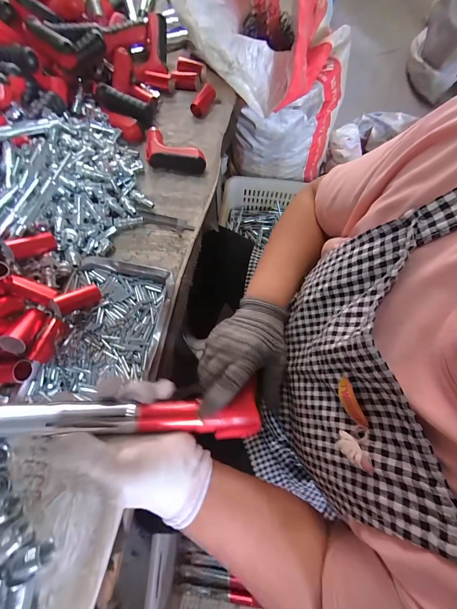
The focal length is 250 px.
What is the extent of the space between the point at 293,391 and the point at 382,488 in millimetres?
122

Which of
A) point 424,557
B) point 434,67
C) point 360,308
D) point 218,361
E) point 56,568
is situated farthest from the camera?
point 434,67

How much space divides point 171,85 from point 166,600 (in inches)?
52.09

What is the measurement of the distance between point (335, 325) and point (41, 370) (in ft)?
1.313

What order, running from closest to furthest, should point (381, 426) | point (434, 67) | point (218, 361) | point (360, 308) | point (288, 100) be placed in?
point (381, 426) → point (360, 308) → point (218, 361) → point (288, 100) → point (434, 67)

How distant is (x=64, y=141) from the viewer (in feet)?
1.470

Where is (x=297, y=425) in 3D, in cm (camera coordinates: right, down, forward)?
(7.7, 13.6, 28.5)

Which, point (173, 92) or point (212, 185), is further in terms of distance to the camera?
point (173, 92)

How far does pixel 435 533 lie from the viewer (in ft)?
0.497

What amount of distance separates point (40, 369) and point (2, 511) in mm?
174

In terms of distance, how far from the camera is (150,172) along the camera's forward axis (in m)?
0.512

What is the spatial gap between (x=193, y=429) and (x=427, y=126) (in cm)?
33.9

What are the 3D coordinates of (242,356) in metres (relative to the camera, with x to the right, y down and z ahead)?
(0.014, 0.055, 0.267)

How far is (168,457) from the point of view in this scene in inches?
8.38

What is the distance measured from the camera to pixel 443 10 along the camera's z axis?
49.47 inches

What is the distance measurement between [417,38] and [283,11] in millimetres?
1365

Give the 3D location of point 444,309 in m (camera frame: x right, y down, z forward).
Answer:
(0.144, 0.003, 0.170)

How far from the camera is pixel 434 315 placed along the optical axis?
0.174 meters

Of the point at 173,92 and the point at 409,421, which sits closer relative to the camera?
the point at 409,421

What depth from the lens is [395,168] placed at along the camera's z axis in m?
0.219

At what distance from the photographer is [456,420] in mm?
151

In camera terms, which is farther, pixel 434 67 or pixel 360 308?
pixel 434 67

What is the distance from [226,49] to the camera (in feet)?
1.671
